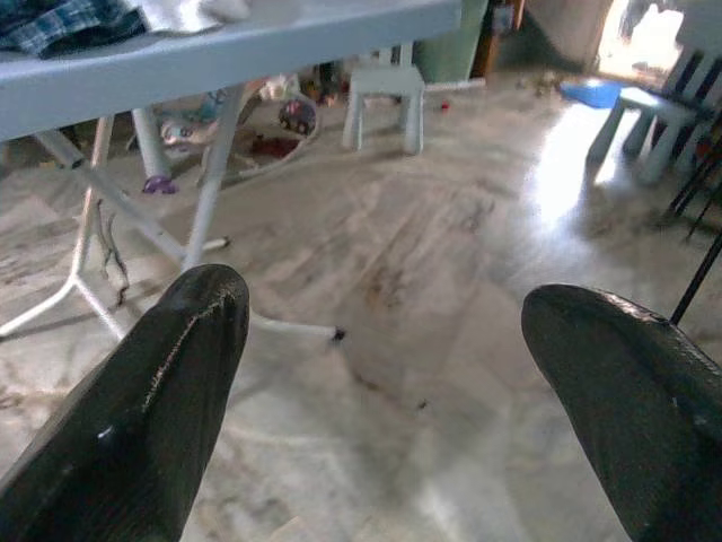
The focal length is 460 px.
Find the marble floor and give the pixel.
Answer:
(451,340)

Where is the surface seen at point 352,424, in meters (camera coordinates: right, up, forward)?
(-0.026, -0.315, 0.943)

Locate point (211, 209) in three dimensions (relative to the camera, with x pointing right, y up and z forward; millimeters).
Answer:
(-239, 95, 717)

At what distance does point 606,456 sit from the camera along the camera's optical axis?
7.6 centimetres

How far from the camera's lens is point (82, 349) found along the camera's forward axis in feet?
3.437

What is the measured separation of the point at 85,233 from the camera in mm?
979

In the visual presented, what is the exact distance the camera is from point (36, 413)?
921 millimetres

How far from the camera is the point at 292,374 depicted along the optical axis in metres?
1.025

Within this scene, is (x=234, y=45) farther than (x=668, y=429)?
Yes

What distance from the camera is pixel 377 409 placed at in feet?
3.194

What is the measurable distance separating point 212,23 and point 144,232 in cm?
39.1

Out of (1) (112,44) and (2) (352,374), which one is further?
(2) (352,374)

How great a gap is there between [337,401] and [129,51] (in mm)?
777

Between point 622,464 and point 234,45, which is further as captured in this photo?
point 234,45

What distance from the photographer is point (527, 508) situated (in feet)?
2.780

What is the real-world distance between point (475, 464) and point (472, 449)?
0.098 feet

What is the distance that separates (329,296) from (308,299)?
58 mm

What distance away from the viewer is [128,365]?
6.3cm
